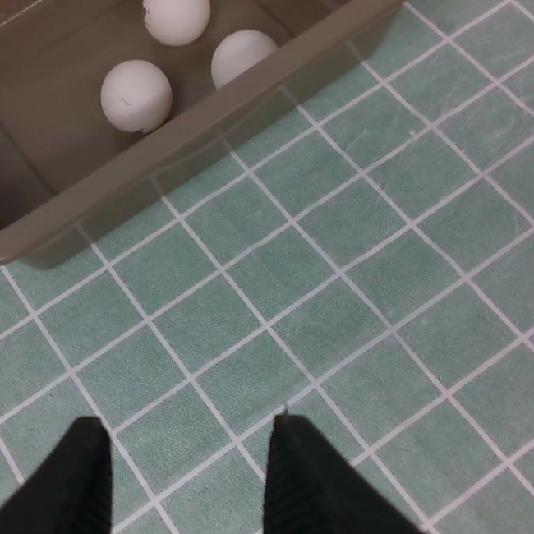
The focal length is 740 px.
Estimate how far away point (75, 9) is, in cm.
47.7
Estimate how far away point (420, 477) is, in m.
0.35
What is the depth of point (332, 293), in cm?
38.5
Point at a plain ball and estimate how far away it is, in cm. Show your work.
Position in the image: (177, 6)
Opposite edges: (144, 13), (209, 13)
Size in the image = 209 - 144 = 65 px
Actual size ≈ 3.9 cm
Distance = focal length * actual size / size in the image = 740 * 3.9 / 65 = 44.4 cm
